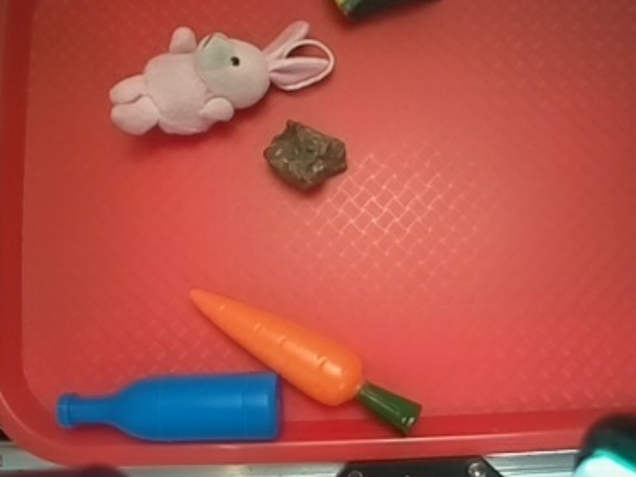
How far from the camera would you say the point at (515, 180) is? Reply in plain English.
Estimated at 295 millimetres.
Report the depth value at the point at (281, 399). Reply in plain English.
Roughly 261 millimetres.
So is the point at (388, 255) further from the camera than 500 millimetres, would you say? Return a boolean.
False
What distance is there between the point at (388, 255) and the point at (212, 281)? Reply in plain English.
91 millimetres or so.
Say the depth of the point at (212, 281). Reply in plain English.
The camera is 293 millimetres from the point at (212, 281).
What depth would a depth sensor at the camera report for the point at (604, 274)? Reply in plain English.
Its depth is about 281 millimetres.
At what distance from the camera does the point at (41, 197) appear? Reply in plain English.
Looks like 310 millimetres.
